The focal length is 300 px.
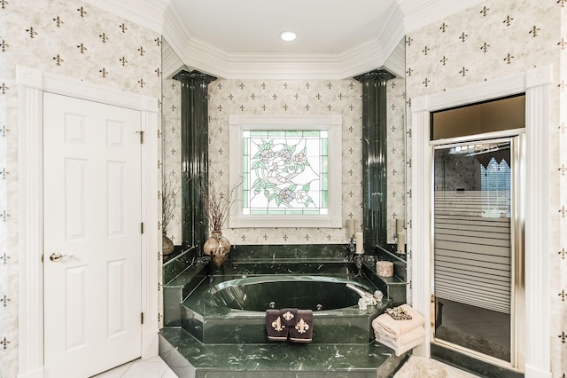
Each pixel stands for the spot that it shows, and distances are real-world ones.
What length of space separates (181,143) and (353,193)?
2.02m

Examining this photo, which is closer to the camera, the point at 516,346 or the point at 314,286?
the point at 516,346

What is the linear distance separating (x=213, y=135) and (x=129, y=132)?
1269 millimetres

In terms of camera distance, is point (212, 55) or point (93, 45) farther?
point (212, 55)

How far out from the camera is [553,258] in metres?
1.84

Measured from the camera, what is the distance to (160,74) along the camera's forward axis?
98.2 inches

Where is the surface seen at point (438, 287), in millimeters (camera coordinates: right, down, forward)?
(1232, 782, 2357)

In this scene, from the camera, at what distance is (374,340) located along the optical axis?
7.47ft

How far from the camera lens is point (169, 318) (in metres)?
2.50

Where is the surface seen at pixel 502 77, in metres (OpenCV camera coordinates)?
(1.46, -0.74, 1.99)

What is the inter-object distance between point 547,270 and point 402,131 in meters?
1.64

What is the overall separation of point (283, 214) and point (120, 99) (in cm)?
202

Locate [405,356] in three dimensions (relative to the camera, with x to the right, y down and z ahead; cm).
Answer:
(93, 128, 228)

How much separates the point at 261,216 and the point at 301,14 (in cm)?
208

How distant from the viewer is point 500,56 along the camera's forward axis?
2006 millimetres

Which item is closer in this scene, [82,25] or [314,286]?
[82,25]

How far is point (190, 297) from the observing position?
2.62 meters

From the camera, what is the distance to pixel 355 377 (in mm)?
1924

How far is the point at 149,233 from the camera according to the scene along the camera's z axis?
7.90 feet

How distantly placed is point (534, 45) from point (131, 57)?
9.18 feet

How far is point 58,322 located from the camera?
1.99 m
